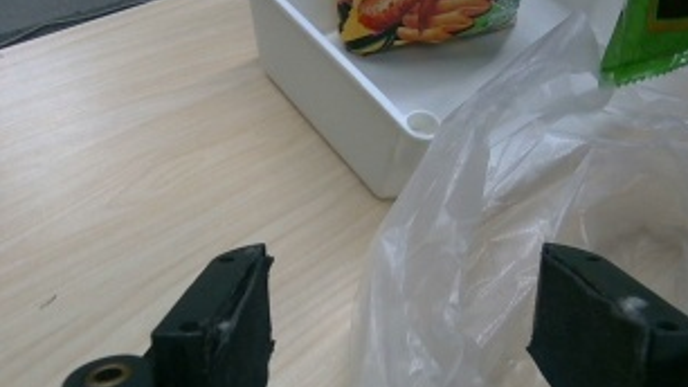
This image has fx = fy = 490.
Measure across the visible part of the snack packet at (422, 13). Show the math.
True span: about 13.5 cm
Edges: (340, 13), (516, 13)
Span in the image = 516 - 340 = 176 px
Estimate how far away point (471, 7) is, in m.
0.343
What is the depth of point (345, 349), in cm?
25.0
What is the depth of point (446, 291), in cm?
17.4
